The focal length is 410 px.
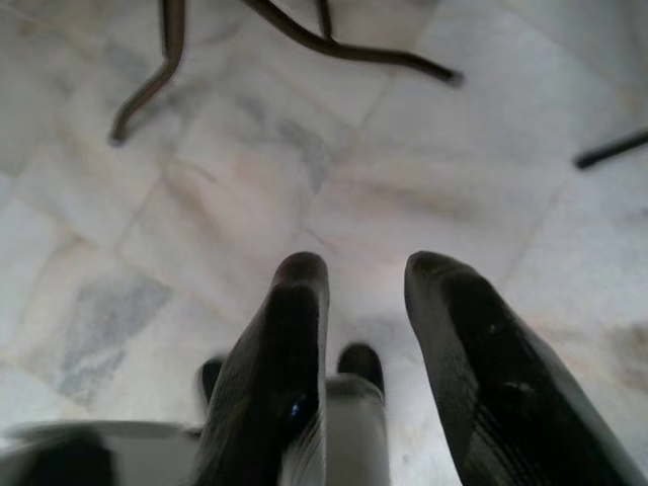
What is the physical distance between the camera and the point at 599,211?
610mm

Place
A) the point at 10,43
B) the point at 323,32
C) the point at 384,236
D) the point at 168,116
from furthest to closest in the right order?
the point at 10,43, the point at 168,116, the point at 384,236, the point at 323,32

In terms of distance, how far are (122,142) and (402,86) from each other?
1.752 feet

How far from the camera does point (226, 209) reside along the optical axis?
0.69 meters

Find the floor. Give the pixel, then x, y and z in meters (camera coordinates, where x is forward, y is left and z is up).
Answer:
(425, 171), at (0.651, -0.160, 0.111)

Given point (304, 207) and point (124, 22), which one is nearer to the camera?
point (304, 207)

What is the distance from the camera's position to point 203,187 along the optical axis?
710 mm

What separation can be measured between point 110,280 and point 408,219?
51.6cm

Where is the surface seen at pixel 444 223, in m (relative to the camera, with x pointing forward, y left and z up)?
(0.635, -0.186, 0.028)

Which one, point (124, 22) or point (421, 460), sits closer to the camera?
point (421, 460)

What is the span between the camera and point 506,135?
0.65 meters

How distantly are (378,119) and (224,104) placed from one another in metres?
0.28

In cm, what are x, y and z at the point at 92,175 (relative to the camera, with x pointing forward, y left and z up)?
(78.0, 44.5, 12.7)

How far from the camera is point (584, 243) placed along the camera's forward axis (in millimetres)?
606

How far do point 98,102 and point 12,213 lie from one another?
0.27m

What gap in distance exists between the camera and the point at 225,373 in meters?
0.07

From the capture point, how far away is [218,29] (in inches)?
31.47

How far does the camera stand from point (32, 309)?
725 mm
